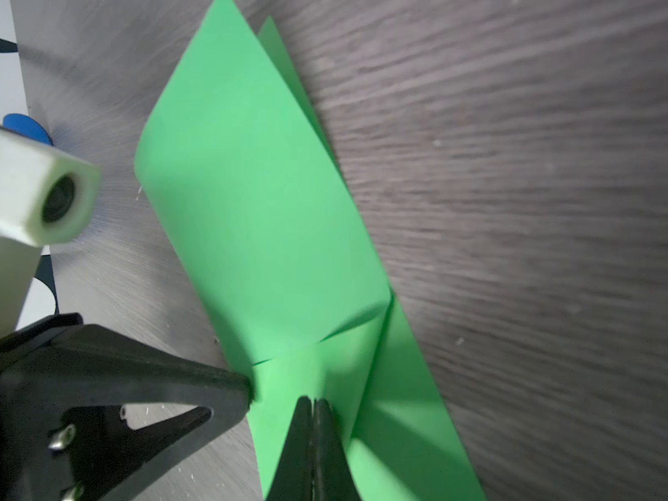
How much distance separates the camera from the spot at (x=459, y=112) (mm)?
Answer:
64 mm
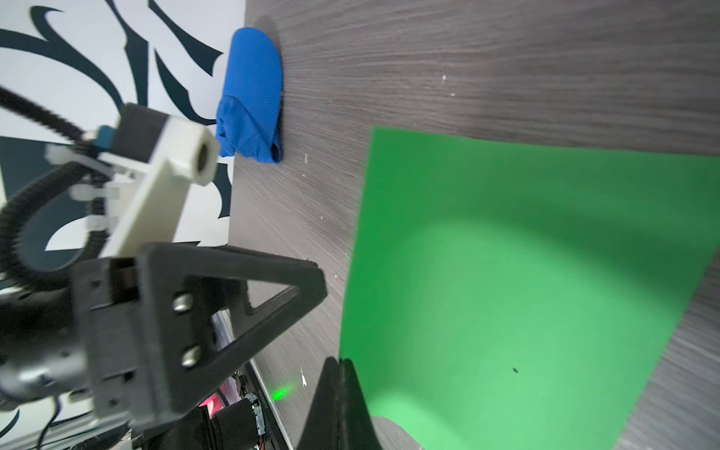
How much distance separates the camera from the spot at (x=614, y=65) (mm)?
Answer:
102 mm
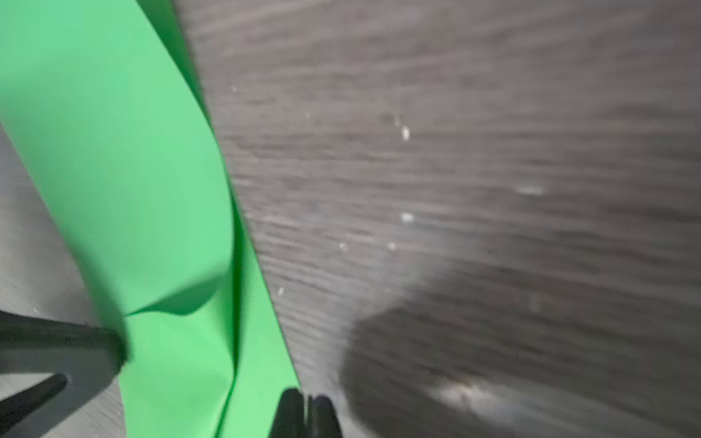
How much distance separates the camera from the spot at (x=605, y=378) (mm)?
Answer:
71 mm
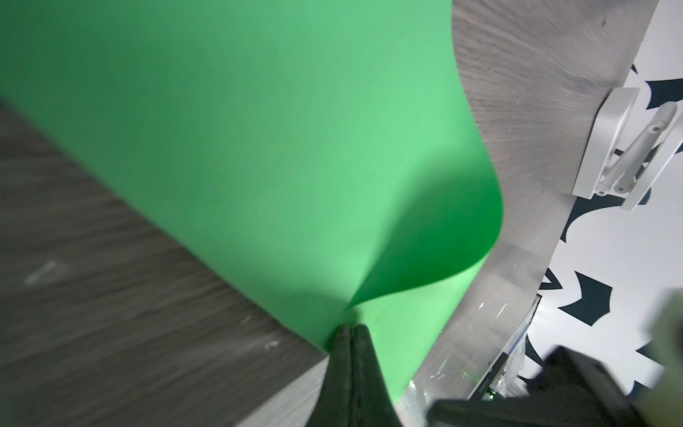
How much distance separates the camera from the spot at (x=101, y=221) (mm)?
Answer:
41 mm
